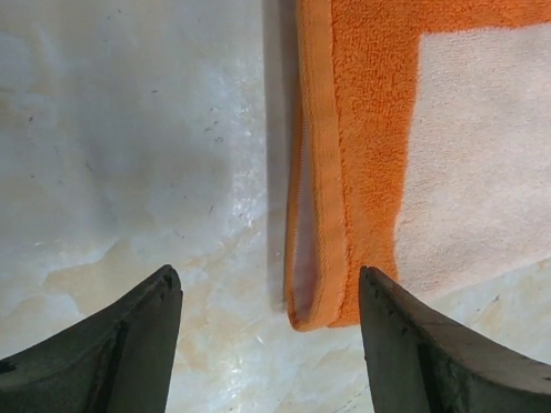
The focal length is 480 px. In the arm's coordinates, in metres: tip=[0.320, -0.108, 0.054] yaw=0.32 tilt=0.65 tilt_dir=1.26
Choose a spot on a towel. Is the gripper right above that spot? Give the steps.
Towel: at (514, 122)
Spot straight below the gripper: (224, 232)
Error right in the picture ≈ 0.150 m
Error up in the picture ≈ 0.033 m
Picture right, in the arm's axes = (cos(yaw), sin(yaw)) = (cos(0.32), sin(0.32)) = (0.949, 0.315)
Picture up, in the arm's axes = (-sin(yaw), cos(yaw)) = (-0.315, 0.949)
Move = error right · picture right + error up · picture up = 0.150 · (0.949, 0.315) + 0.033 · (-0.315, 0.949) = (0.132, 0.079) m
Goal = tip + move = (0.320, -0.108) + (0.132, 0.079) = (0.452, -0.029) m
Distance to move = √(0.132² + 0.079²) = 0.154 m
Lined up (within 0.02 m)? 0.154 ≥ 0.02, so no
